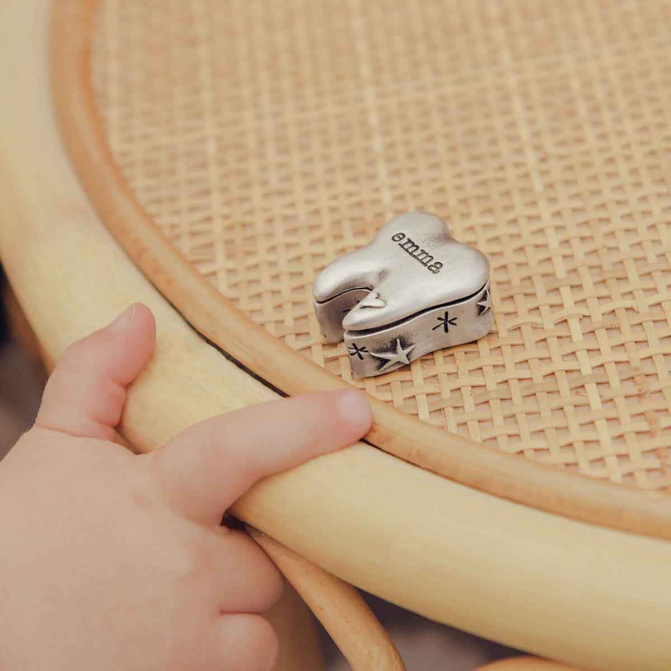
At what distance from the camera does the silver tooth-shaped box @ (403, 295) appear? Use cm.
21.3 centimetres
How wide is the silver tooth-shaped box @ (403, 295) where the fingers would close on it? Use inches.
1.3 inches
